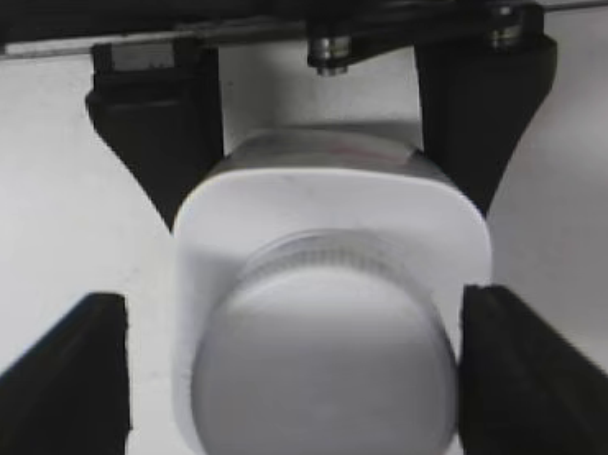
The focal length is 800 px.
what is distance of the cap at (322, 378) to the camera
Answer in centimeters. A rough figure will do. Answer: 11
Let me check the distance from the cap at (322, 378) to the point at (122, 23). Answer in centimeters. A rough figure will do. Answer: 9
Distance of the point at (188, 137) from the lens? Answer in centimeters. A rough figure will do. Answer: 16
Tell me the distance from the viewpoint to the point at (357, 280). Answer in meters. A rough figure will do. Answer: 0.11
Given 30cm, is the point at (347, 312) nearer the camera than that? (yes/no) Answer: Yes.
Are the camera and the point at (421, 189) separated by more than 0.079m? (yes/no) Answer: Yes.
